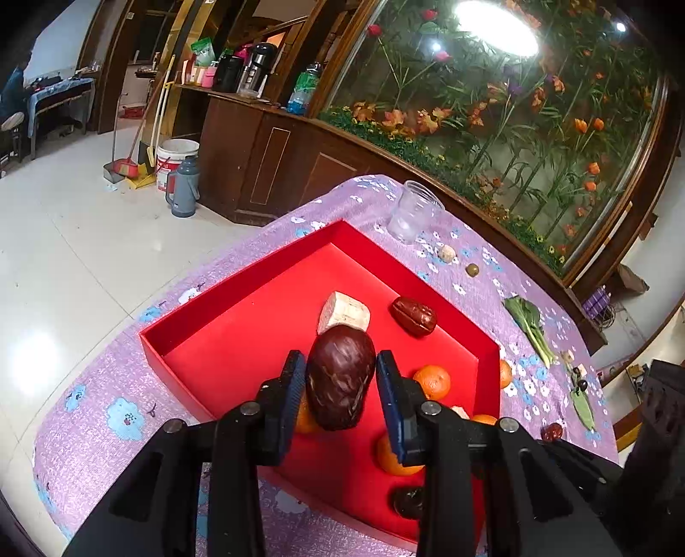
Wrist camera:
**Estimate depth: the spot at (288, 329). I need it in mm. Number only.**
191

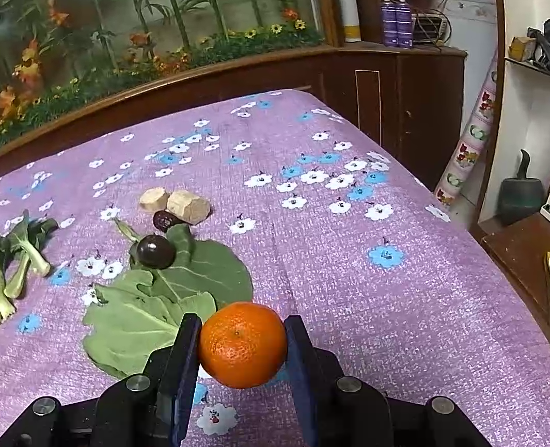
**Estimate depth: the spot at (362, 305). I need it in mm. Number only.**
181

